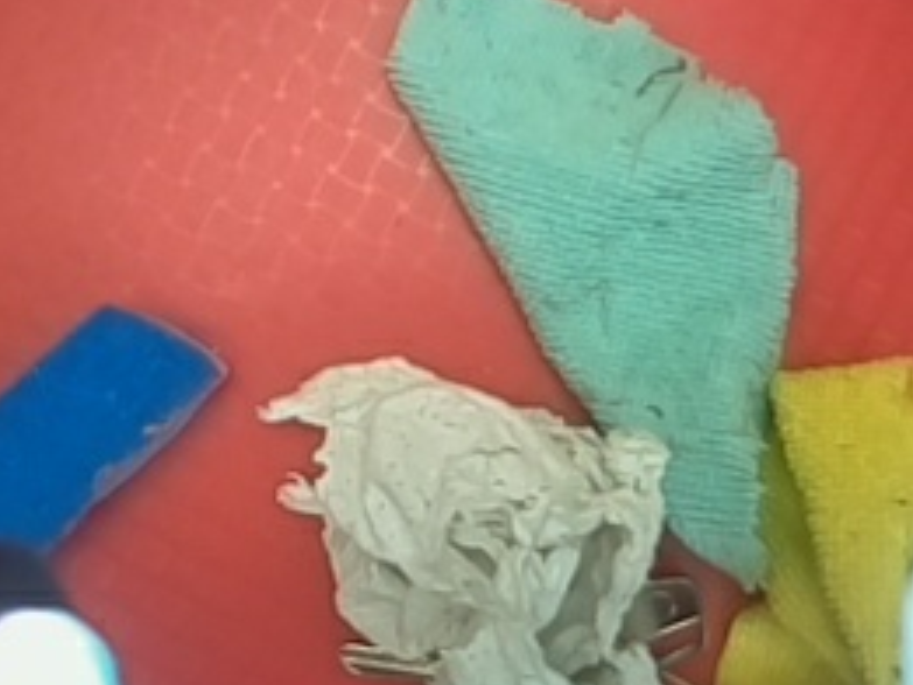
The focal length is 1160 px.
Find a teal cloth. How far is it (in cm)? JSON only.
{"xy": [631, 190], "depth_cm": 22.6}
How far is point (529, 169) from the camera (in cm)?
22.8
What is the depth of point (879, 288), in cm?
24.2
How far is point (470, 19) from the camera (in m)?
0.232
